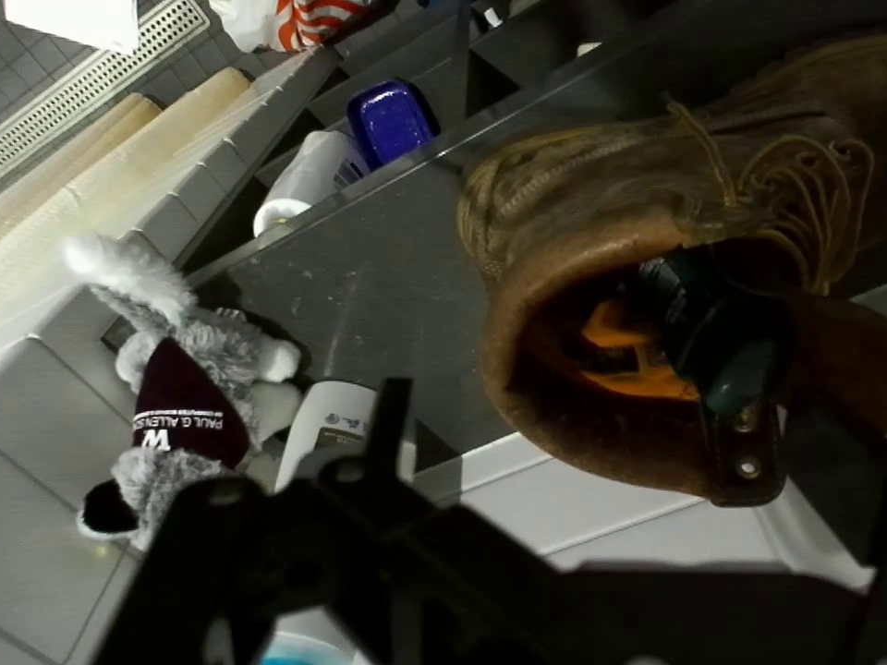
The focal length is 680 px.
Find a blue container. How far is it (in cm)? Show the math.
Pixel: (387, 118)
Edge pixels: (355, 137), (419, 105)
Size in the image = √((419 − 355)² + (137 − 105)²) = 72 px
True size ≈ 6.9 cm
Depth = focal length × true size / size in the image = 680 × 6.9 / 72 = 65.2 cm
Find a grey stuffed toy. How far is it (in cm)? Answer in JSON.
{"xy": [248, 361], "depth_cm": 40.6}
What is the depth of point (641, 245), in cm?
20.4
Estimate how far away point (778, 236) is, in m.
0.23
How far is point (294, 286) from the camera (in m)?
0.43
